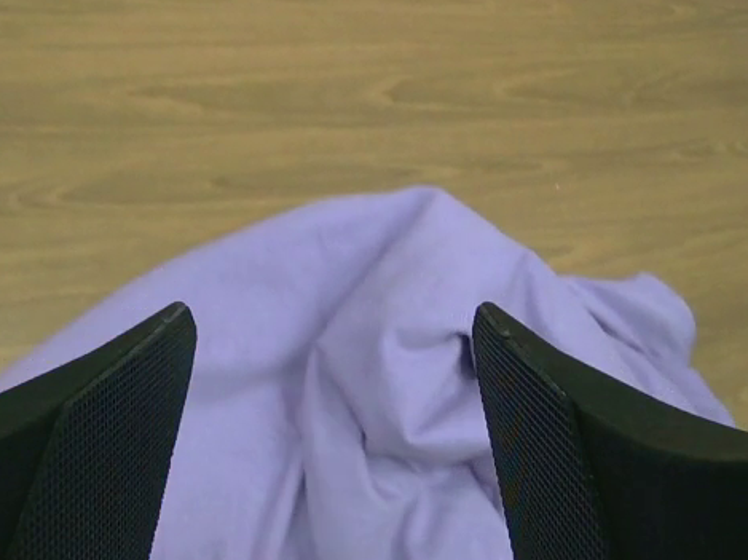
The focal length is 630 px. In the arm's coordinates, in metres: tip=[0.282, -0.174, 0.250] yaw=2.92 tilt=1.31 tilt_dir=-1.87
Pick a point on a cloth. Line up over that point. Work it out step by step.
Cloth: pixel (332, 489)
Going straight down, the gripper lands at: (226, 439)
Gap right in the picture ≈ 0.063 m
Gap up in the picture ≈ -0.026 m
Picture right, in the arm's axes = (cos(yaw), sin(yaw)) = (cos(2.92), sin(2.92)) = (-0.976, 0.220)
Picture up, in the arm's axes = (-sin(yaw), cos(yaw)) = (-0.220, -0.976)
Move = gap right × picture right + gap up × picture up = 0.063 × (-0.976, 0.220) + (-0.026) × (-0.220, -0.976) = (-0.056, 0.039) m
Goal = tip + move = (0.282, -0.174) + (-0.056, 0.039) = (0.226, -0.135) m
Length of the move = √((-0.056)² + 0.039²) = 0.068 m
Lined up to begin with (within 0.02 m)? 0.068 ≥ 0.02, so no
